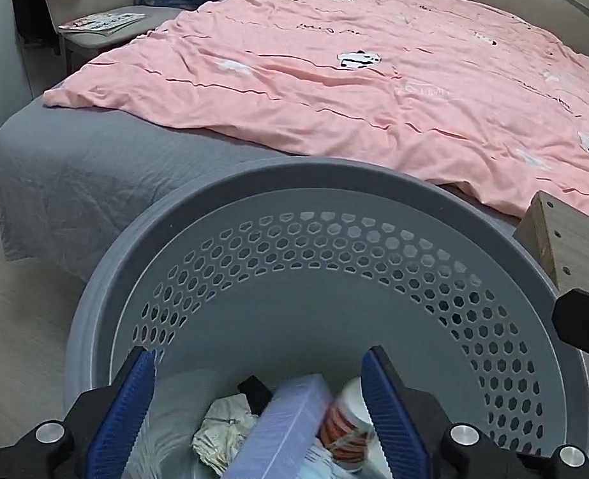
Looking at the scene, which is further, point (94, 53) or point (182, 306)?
point (94, 53)

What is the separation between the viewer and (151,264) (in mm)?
186

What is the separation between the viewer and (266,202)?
24.3cm

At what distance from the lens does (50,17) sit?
106.2 centimetres

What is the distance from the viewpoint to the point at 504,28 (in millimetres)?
1483

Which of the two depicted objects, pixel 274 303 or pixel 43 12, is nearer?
pixel 274 303

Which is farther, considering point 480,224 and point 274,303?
point 274,303

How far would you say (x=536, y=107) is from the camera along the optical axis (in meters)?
0.75

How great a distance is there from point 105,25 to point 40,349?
3.308 ft

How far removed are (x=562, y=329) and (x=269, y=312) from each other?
0.23 meters

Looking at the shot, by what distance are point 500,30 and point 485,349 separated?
5.825 ft

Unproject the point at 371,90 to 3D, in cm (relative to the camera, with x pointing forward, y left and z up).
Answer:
(64.4, -13.6, 26.0)

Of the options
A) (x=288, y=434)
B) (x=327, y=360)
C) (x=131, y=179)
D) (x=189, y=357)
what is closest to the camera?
(x=189, y=357)

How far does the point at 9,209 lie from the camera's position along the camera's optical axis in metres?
0.60

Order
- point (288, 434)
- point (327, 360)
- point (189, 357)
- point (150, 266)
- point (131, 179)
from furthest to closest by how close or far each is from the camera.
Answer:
point (131, 179)
point (327, 360)
point (288, 434)
point (189, 357)
point (150, 266)

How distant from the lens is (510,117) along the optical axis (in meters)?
0.67

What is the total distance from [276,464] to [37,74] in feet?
5.46

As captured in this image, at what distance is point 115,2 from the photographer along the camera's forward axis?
121.6cm

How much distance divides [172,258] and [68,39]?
131.5 centimetres

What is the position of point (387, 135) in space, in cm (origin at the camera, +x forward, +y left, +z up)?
(54.3, -13.4, 14.9)

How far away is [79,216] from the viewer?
0.56m

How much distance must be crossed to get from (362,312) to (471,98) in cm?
58.8

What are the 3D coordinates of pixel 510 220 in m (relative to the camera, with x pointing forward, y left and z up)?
(0.481, -0.296, 0.031)
